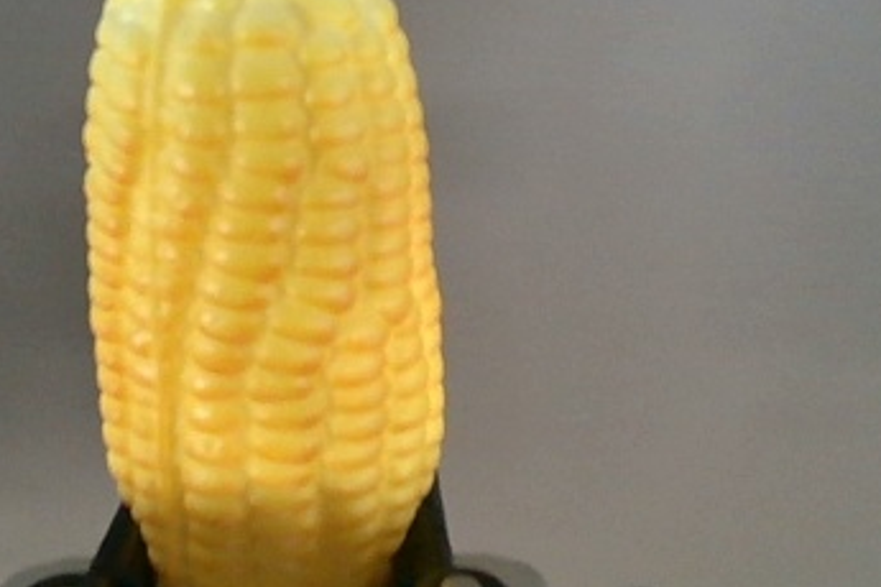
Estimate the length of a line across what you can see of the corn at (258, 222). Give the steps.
True size: about 4.4 cm
Opposite edges: (87, 231), (426, 215)
Size in the image = sqrt((426 - 87)^2 + (231 - 215)^2) = 339 px
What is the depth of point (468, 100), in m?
0.321
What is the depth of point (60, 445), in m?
0.404
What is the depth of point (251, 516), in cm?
12.4
